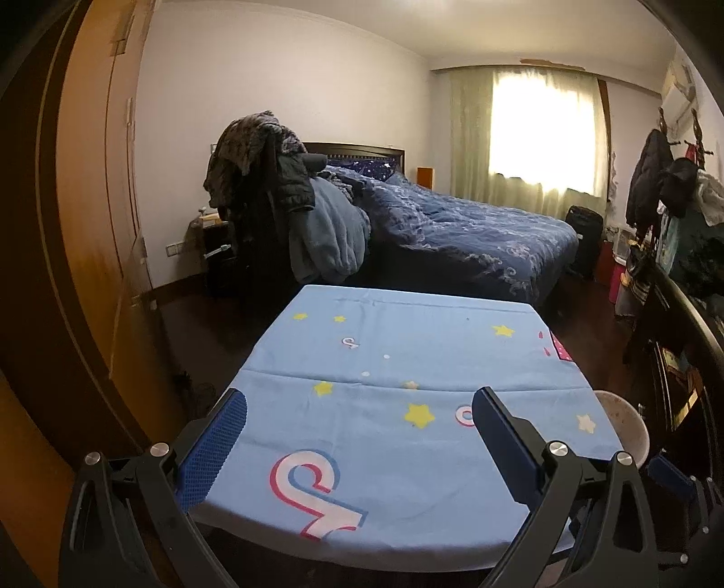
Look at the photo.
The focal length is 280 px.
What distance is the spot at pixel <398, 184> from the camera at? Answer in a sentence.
From where the picture was taken, the spot at pixel <398, 184> is about 2.400 metres away.

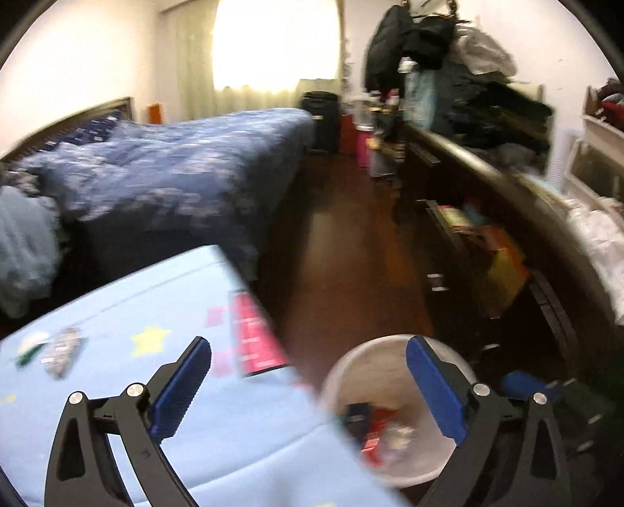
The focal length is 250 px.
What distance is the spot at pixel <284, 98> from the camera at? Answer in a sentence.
From where the picture was taken, the spot at pixel <284, 98> is about 2.489 metres away.

